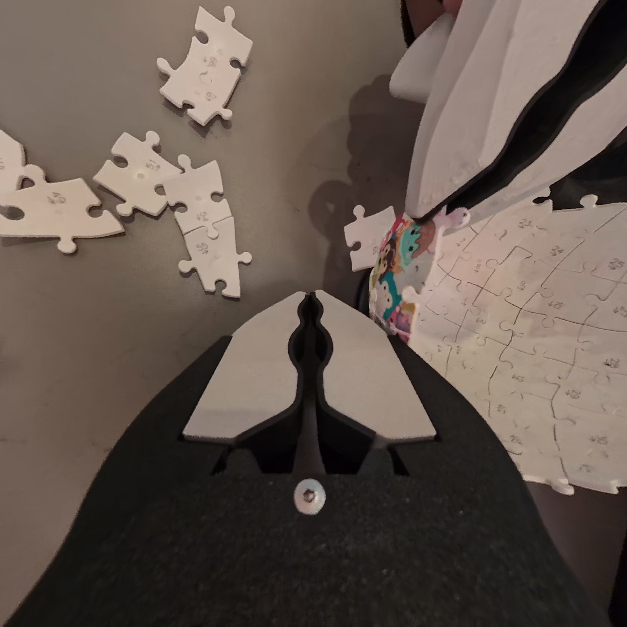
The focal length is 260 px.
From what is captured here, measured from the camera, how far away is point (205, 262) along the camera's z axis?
0.127 metres

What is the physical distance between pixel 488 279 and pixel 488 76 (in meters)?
0.127

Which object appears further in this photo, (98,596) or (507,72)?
(507,72)

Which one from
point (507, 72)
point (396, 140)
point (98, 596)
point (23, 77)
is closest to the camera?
point (98, 596)

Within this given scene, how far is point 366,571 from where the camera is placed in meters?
0.041

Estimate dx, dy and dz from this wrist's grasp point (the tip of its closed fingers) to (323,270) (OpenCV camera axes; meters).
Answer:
(0.007, -0.015, 0.009)

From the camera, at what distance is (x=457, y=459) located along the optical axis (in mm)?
59

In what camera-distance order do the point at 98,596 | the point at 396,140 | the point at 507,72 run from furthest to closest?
the point at 396,140 → the point at 507,72 → the point at 98,596

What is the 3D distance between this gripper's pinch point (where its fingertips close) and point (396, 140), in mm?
129

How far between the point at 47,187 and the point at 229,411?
0.122 m

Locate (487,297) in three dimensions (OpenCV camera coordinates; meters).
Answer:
(0.108, -0.010, 0.163)

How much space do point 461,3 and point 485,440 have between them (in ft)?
0.412

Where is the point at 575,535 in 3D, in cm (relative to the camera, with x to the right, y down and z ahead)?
(21.2, 17.9, 21.2)

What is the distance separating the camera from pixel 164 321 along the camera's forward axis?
0.121 m

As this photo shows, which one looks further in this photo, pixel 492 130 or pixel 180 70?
pixel 180 70

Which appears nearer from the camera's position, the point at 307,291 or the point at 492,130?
the point at 492,130

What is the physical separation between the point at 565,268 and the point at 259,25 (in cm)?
21.8

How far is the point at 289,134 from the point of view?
0.152m

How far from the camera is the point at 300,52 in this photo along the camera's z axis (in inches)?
6.25

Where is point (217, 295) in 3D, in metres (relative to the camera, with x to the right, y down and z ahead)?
(-0.048, -0.009, 0.130)

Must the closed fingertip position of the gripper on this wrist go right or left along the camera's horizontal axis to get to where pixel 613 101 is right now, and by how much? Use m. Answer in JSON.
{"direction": "right", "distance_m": 0.082}

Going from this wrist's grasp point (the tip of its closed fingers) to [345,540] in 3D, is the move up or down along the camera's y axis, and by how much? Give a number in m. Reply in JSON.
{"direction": "down", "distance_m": 0.047}

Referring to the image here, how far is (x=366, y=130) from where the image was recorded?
172mm

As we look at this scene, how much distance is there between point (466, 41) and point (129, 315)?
0.145 meters

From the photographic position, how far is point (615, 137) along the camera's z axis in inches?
3.09

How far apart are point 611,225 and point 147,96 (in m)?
0.230

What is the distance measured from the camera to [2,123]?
4.17 inches
